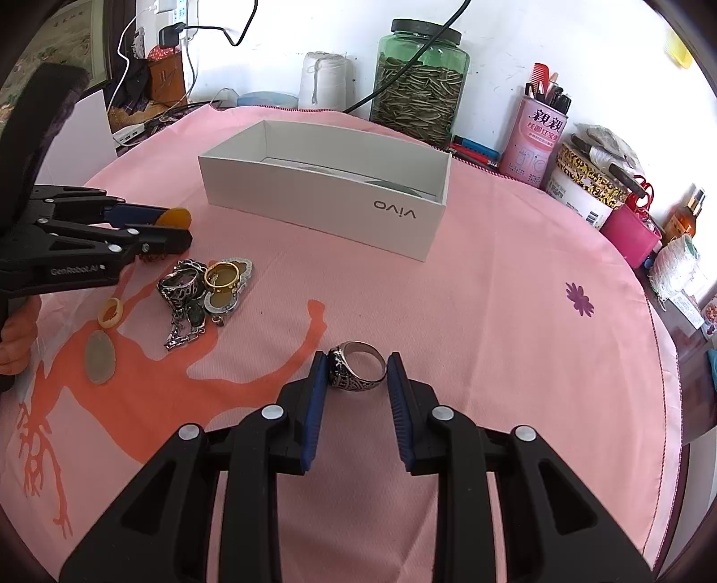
Q: Distance from camera to point <218, 270> minus distance to point <279, 511>: what is it?
A: 111 mm B: 68 mm
A: B
Q: distance camera point <487, 139>
A: 118 mm B: 72 mm C: 193 mm D: 315 mm
A: D
Q: Camera distance of point <175, 274>?
A: 141 mm B: 262 mm
A: A
Q: Is point <346, 360> more in the foreground than point <233, 149>?
A: No B: Yes
A: B
Q: Find the depth of point <296, 137>.
A: 115 mm B: 231 mm C: 57 mm
A: B
Q: Please compute the straight-line distance between point <175, 274> and point <279, 511>.
A: 140 mm B: 87 mm
A: A
